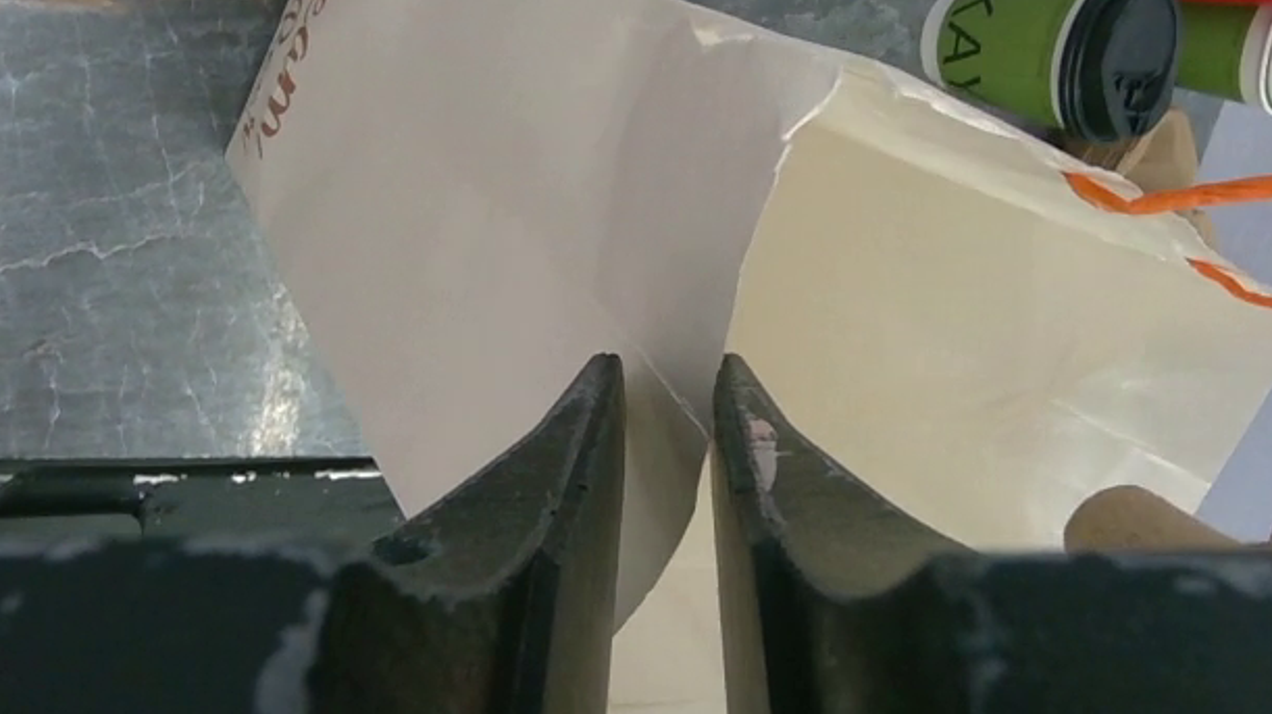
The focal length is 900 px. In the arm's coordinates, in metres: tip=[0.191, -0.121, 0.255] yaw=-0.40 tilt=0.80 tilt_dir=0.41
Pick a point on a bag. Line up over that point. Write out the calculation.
Bag: at (567, 171)
Going straight down, the gripper lands at: (664, 371)
Gap right in the picture ≈ 0.004 m
Gap up in the picture ≈ 0.026 m
Picture right, in the arm's axes = (cos(yaw), sin(yaw)) = (cos(-0.40), sin(-0.40)) = (0.921, -0.389)
Picture up, in the arm's axes = (-sin(yaw), cos(yaw)) = (0.389, 0.921)
Move = gap right × picture right + gap up × picture up = 0.004 × (0.921, -0.389) + 0.026 × (0.389, 0.921) = (0.014, 0.022) m
Goal = tip + move = (0.191, -0.121) + (0.014, 0.022) = (0.205, -0.099) m
Distance to move = √(0.014² + 0.022²) = 0.026 m
Lined up before moving (within 0.02 m)? 0.026 ≥ 0.02, so no
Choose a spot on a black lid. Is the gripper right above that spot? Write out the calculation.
Black lid: at (1118, 59)
Going straight down, the gripper lands at: (664, 371)
Gap right in the picture ≈ 0.363 m
Gap up in the picture ≈ 0.014 m
Picture right, in the arm's axes = (cos(yaw), sin(yaw)) = (cos(-0.40), sin(-0.40)) = (0.921, -0.389)
Picture up, in the arm's axes = (-sin(yaw), cos(yaw)) = (0.389, 0.921)
Move = gap right × picture right + gap up × picture up = 0.363 × (0.921, -0.389) + 0.014 × (0.389, 0.921) = (0.340, -0.128) m
Goal = tip + move = (0.191, -0.121) + (0.340, -0.128) = (0.531, -0.249) m
Distance to move = √(0.340² + (-0.128)²) = 0.363 m
Lined up (within 0.02 m)? 0.363 ≥ 0.02, so no
